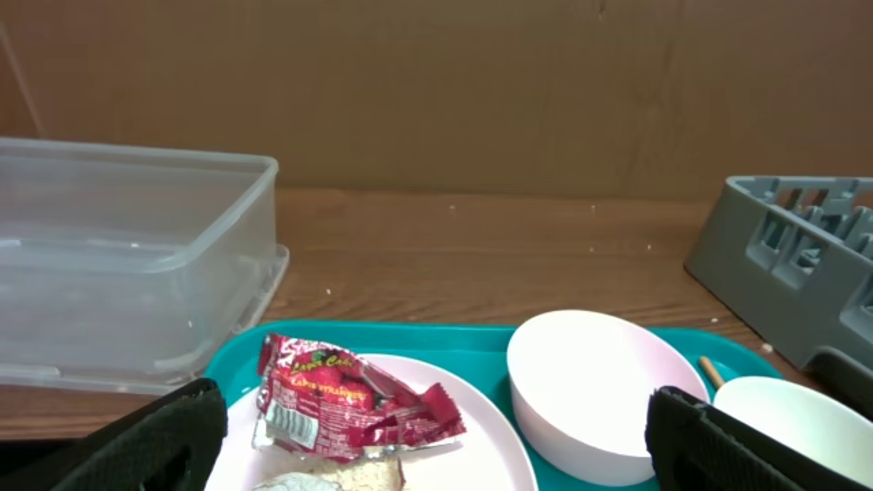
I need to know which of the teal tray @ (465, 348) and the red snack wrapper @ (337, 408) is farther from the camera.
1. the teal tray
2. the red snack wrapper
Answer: 1
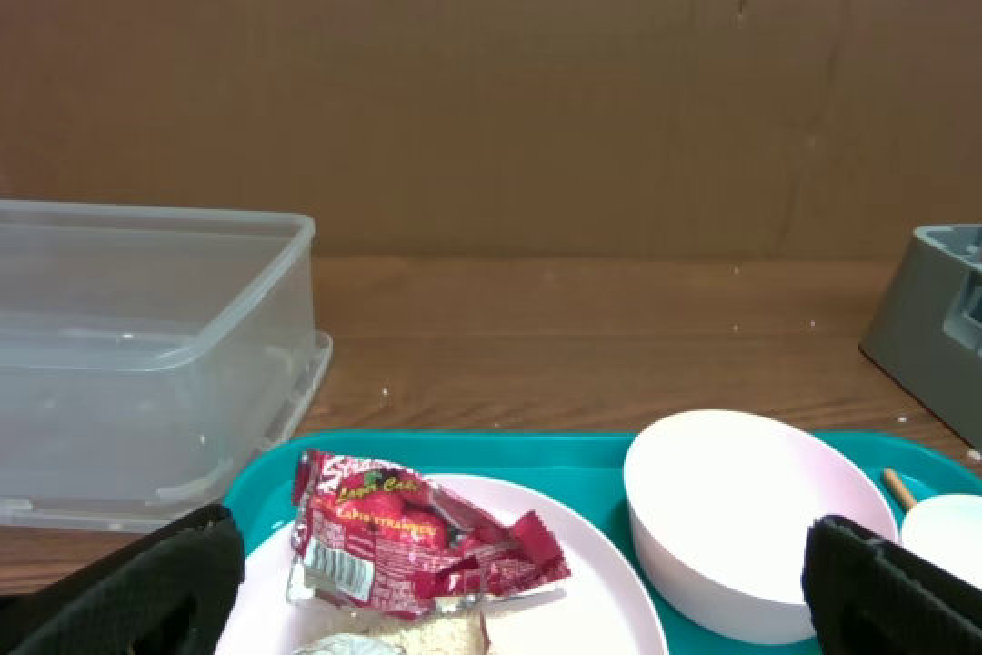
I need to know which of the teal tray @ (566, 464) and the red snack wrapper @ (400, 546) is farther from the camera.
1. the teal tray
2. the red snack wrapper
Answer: 1
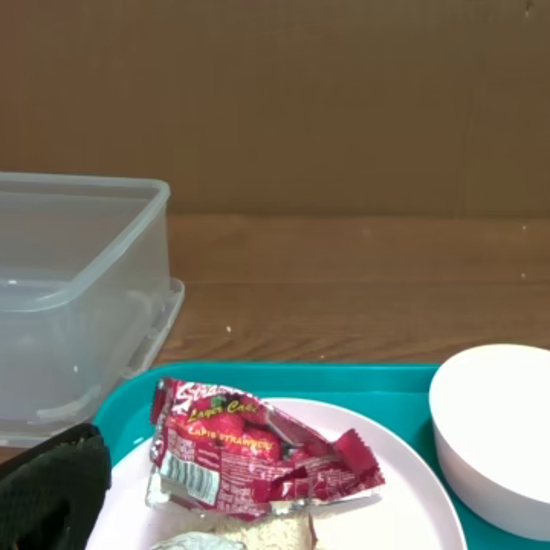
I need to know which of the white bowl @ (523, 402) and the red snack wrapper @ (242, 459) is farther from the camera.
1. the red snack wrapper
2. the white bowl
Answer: 2
